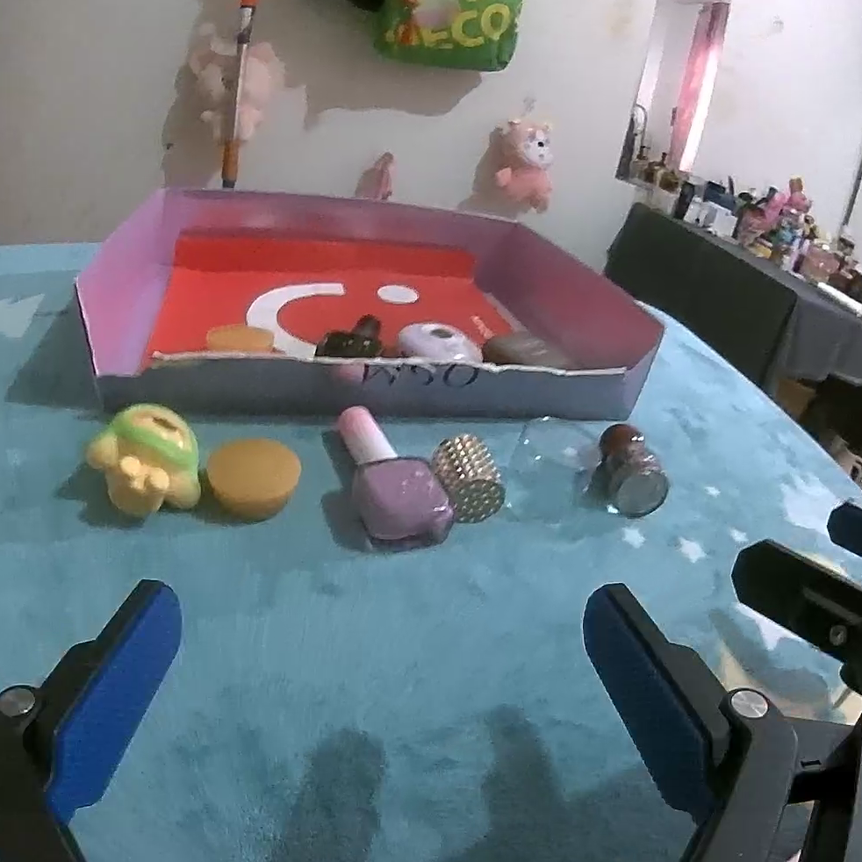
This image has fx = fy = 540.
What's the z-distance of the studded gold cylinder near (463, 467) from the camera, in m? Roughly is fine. 0.22
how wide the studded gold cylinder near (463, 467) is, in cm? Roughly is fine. 2
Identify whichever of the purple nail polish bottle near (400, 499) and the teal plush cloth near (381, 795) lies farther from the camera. purple nail polish bottle
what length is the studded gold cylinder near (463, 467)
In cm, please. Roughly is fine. 4
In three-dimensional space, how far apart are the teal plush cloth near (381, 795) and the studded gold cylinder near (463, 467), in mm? 134
